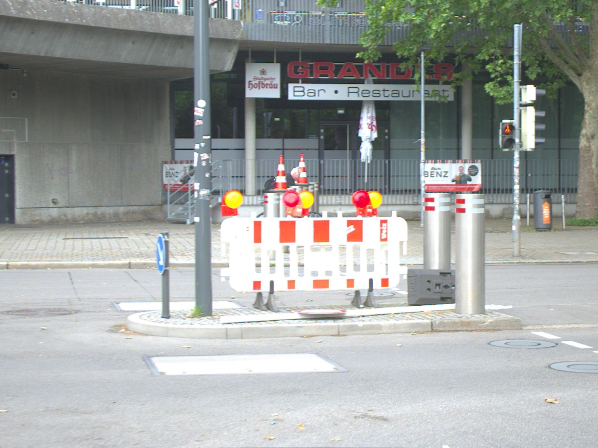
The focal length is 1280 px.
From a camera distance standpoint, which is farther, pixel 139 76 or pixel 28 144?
pixel 139 76

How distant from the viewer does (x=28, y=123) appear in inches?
1544

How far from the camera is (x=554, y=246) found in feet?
96.3

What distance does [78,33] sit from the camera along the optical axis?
35.3 metres

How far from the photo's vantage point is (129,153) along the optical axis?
137 feet

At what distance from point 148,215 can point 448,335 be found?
30.0m

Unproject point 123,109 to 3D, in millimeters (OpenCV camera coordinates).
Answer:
(-5728, -3713, 41706)

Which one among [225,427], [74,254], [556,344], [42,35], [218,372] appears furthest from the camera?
[42,35]

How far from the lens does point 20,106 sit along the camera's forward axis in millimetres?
39052

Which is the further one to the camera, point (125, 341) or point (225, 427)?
point (125, 341)

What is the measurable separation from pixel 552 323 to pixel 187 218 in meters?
26.6

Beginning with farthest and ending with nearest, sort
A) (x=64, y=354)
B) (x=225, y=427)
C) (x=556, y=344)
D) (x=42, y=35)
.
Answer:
(x=42, y=35)
(x=556, y=344)
(x=64, y=354)
(x=225, y=427)

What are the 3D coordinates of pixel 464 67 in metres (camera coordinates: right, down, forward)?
(5.45, -5.10, 42.01)

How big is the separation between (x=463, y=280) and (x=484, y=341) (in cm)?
185

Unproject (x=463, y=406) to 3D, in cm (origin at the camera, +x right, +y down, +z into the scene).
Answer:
(119, 131, 925)

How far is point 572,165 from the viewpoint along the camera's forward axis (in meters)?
45.8

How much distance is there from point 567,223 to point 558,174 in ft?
27.9

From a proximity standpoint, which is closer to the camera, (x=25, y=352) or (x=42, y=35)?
(x=25, y=352)

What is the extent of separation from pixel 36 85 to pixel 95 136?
2639mm

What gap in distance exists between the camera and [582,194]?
41.4 meters

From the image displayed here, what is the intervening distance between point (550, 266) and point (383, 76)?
1880 centimetres

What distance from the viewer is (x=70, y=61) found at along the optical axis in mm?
37016

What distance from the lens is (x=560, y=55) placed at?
3483cm
